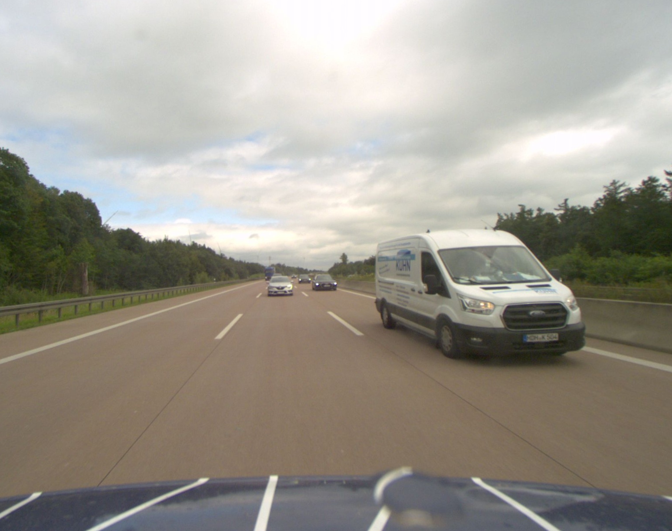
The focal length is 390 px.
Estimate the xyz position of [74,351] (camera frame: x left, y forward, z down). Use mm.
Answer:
(6145, 8368, 2018)

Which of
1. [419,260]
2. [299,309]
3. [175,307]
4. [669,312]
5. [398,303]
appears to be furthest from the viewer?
[175,307]

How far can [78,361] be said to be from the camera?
7351 mm

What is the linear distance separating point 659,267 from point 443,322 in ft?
190

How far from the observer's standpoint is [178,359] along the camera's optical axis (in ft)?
24.5

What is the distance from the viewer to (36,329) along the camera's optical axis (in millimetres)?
12070

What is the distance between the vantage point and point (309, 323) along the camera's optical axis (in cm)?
1288

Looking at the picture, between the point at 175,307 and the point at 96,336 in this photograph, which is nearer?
the point at 96,336

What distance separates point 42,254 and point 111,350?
2631 inches

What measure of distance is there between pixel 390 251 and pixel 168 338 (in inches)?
271

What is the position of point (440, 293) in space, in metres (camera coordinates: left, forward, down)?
(-2.49, 10.31, 0.72)

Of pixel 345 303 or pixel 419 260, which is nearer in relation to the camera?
pixel 419 260

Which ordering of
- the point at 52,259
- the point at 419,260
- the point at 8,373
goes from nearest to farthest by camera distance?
the point at 8,373, the point at 419,260, the point at 52,259

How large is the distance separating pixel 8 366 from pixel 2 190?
67.5 m

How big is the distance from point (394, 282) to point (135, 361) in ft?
22.4

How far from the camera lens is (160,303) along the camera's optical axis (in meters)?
23.4

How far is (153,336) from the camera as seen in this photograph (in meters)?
10.4

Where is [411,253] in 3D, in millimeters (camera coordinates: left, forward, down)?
(-2108, 12032, -340)

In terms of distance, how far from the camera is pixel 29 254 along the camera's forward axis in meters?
59.8

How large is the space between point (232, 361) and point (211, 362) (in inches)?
16.5

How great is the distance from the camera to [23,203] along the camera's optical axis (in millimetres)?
58365

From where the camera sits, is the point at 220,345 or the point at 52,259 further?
the point at 52,259

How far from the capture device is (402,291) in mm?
10492
